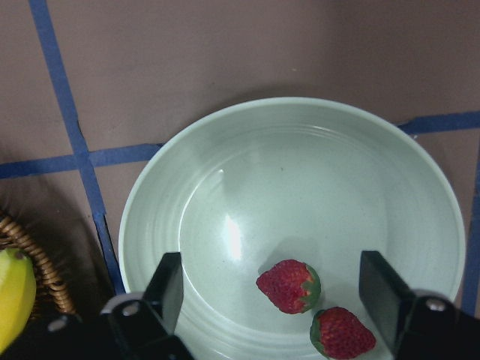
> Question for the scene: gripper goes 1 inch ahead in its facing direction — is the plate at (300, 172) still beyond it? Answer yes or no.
yes
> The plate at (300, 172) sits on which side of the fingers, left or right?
right
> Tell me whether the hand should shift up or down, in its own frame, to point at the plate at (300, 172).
up
